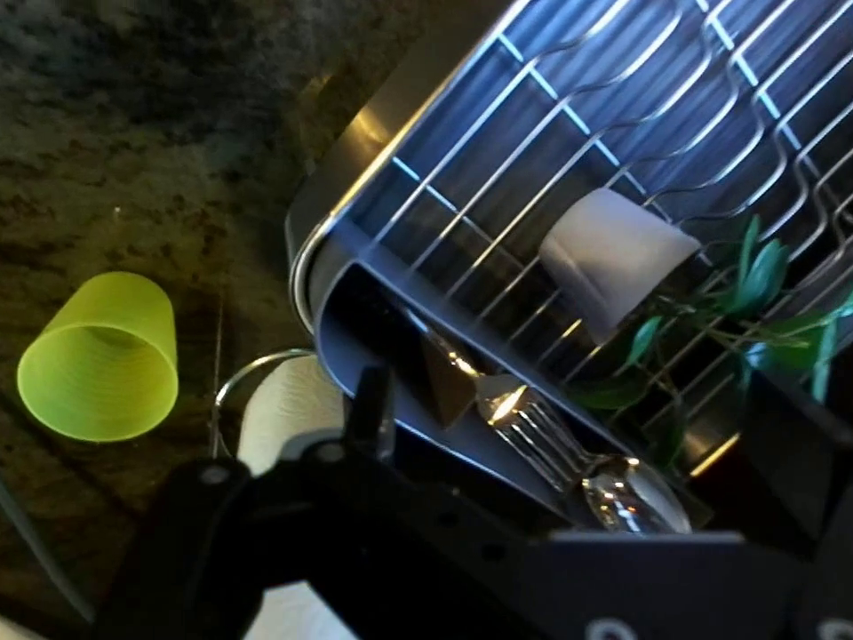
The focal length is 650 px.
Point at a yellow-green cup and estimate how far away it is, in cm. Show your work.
Pixel: (97, 372)
Endpoints: (55, 430), (168, 297)
Apparent size = √((168 − 55)² + (430 − 297)²) = 175 px
Actual size ≈ 9.7 cm
Depth = focal length × actual size ÷ apparent size = 650 × 9.7 ÷ 175 = 36.0 cm
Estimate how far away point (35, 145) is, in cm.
35.8
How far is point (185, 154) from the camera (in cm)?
37.8
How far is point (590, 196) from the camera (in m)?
0.381
